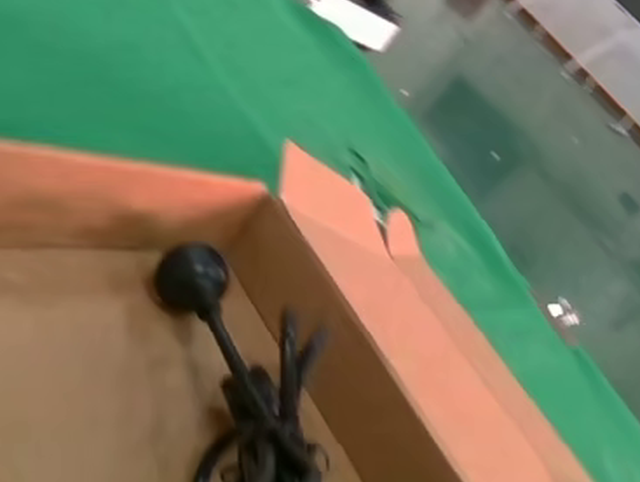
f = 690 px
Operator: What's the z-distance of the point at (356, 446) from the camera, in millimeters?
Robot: 345 millimeters
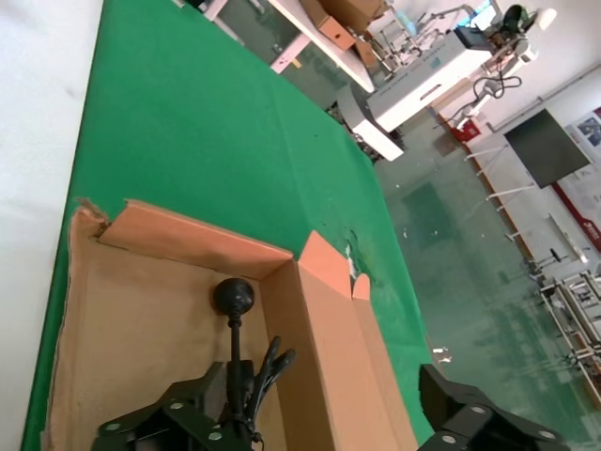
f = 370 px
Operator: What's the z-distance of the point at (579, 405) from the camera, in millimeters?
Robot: 4477 millimeters
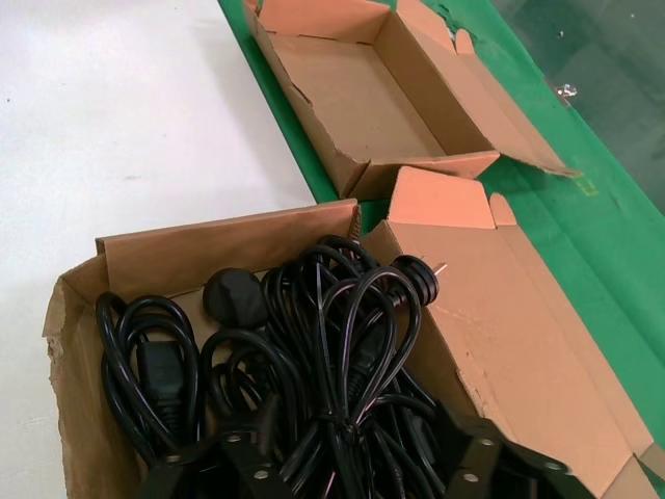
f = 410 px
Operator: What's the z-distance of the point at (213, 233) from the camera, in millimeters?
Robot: 242 millimeters
